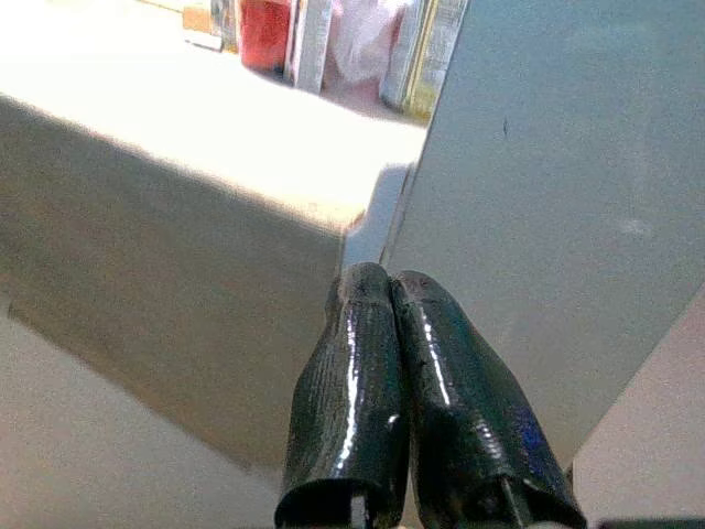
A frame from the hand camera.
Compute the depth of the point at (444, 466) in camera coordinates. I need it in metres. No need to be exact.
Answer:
~0.06 m
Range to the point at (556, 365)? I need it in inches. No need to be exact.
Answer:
~6 in
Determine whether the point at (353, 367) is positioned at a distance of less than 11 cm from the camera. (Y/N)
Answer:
Y
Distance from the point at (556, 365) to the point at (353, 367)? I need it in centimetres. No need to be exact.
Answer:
~12 cm
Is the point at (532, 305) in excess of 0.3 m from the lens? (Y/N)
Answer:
N
